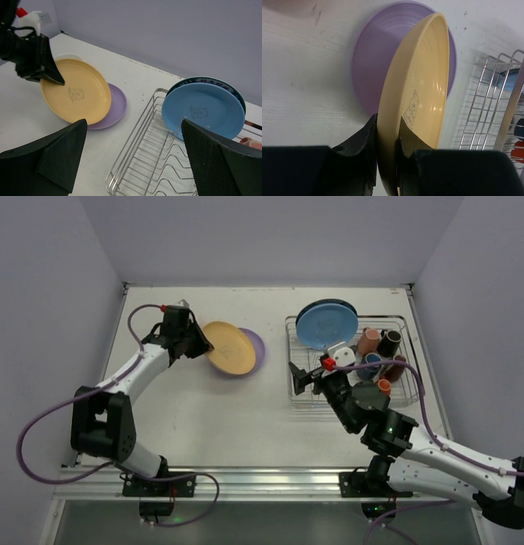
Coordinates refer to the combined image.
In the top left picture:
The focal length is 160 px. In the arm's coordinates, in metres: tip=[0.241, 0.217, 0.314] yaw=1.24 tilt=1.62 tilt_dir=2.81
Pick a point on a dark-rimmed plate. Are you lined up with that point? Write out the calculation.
Dark-rimmed plate: pixel (236, 92)
Spot straight below the gripper: (121, 195)
Offset right in the image ≈ 0.239 m
Offset up in the image ≈ 0.165 m
Image right, in the arm's axes = (cos(yaw), sin(yaw)) = (cos(1.24), sin(1.24)) = (0.325, 0.946)
Image up, in the arm's axes = (-sin(yaw), cos(yaw)) = (-0.946, 0.325)
Move = offset right · image right + offset up · image up = 0.239 · (0.325, 0.946) + 0.165 · (-0.946, 0.325) = (-0.078, 0.280) m
Goal = tip + move = (0.241, 0.217) + (-0.078, 0.280) = (0.163, 0.497) m
Length of the move = √((-0.078)² + 0.280²) = 0.291 m
Lined up (within 0.02 m)? 0.291 ≥ 0.02, so no
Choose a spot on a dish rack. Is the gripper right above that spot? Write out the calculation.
Dish rack: pixel (151, 159)
Spot straight below the gripper: (121, 195)
Offset right in the image ≈ 0.077 m
Offset up in the image ≈ 0.088 m
Image right, in the arm's axes = (cos(yaw), sin(yaw)) = (cos(1.24), sin(1.24)) = (0.325, 0.946)
Image up, in the arm's axes = (-sin(yaw), cos(yaw)) = (-0.946, 0.325)
Move = offset right · image right + offset up · image up = 0.077 · (0.325, 0.946) + 0.088 · (-0.946, 0.325) = (-0.058, 0.101) m
Goal = tip + move = (0.241, 0.217) + (-0.058, 0.101) = (0.183, 0.318) m
Length of the move = √((-0.058)² + 0.101²) = 0.116 m
Lined up (within 0.02 m)? 0.116 ≥ 0.02, so no
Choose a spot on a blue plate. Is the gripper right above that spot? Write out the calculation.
Blue plate: pixel (202, 110)
Spot straight below the gripper: (121, 195)
Offset right in the image ≈ 0.197 m
Offset up in the image ≈ 0.174 m
Image right, in the arm's axes = (cos(yaw), sin(yaw)) = (cos(1.24), sin(1.24)) = (0.325, 0.946)
Image up, in the arm's axes = (-sin(yaw), cos(yaw)) = (-0.946, 0.325)
Move = offset right · image right + offset up · image up = 0.197 · (0.325, 0.946) + 0.174 · (-0.946, 0.325) = (-0.101, 0.243) m
Goal = tip + move = (0.241, 0.217) + (-0.101, 0.243) = (0.140, 0.460) m
Length of the move = √((-0.101)² + 0.243²) = 0.263 m
Lined up (within 0.02 m)? 0.263 ≥ 0.02, so no
